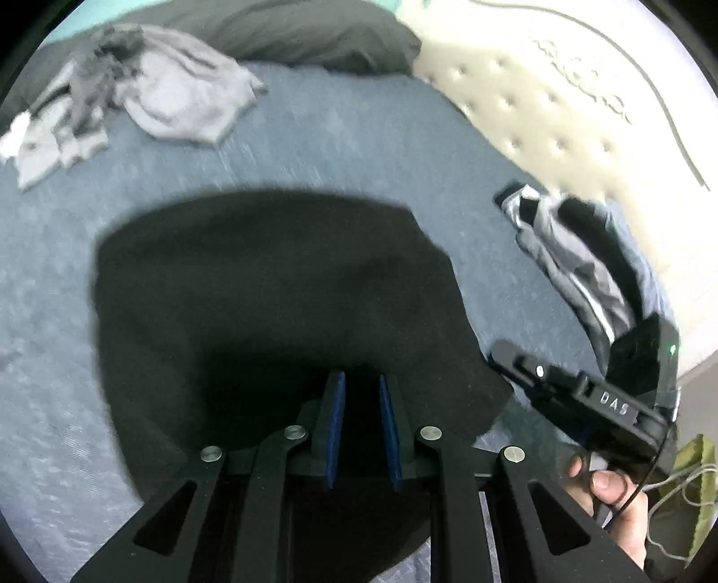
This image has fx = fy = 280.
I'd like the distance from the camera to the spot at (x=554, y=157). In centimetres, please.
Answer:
It's 54.1 cm away.
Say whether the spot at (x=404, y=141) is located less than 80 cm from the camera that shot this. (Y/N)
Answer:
Y.
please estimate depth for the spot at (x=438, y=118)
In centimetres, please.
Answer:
Close to 60.6 cm.
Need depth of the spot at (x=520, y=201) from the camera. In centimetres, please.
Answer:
About 40.7 cm from the camera.
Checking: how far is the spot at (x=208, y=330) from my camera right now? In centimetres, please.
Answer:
Around 12.9 cm.
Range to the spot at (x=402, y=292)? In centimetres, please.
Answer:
I'd estimate 17.1 cm.
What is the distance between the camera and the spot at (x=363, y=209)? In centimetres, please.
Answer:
The camera is 18.5 cm from the spot at (x=363, y=209).
